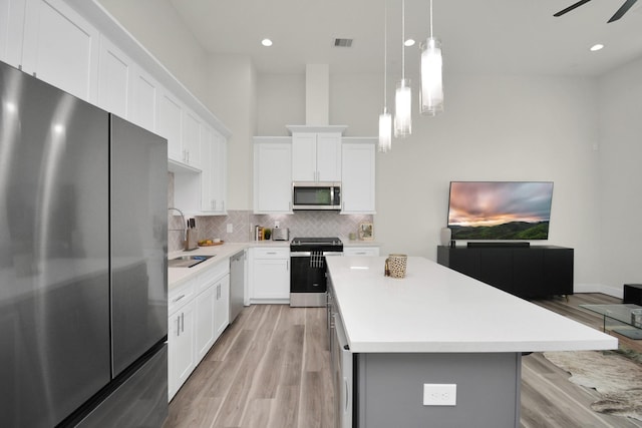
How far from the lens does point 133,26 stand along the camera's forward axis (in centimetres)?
269

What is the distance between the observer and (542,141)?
5.22m

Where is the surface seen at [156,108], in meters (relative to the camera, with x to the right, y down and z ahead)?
(-1.32, -0.85, 2.42)

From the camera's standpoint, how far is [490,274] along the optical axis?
4.72m

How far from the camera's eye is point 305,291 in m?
4.38

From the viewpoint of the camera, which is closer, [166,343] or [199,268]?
[166,343]

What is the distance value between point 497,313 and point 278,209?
3766 mm

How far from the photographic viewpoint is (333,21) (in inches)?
146

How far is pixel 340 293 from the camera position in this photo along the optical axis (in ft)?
5.51

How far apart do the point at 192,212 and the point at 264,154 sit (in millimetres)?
1701

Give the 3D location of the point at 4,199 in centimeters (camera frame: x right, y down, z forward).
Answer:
(-78, -3, 74)

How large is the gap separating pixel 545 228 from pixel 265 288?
4.79m

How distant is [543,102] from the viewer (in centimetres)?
521

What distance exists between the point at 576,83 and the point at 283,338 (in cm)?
633

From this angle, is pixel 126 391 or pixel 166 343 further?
pixel 166 343

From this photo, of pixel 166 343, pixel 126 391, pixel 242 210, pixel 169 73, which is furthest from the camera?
pixel 242 210

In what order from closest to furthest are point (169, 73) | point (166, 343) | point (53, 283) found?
point (53, 283) < point (166, 343) < point (169, 73)

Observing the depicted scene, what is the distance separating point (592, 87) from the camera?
5.20 metres

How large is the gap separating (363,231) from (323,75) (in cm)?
257

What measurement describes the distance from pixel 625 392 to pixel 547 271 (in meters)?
2.79

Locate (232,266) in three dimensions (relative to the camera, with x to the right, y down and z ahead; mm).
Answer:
(-1045, 614, 3543)

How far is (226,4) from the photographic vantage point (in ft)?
11.3

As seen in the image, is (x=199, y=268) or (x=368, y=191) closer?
(x=199, y=268)
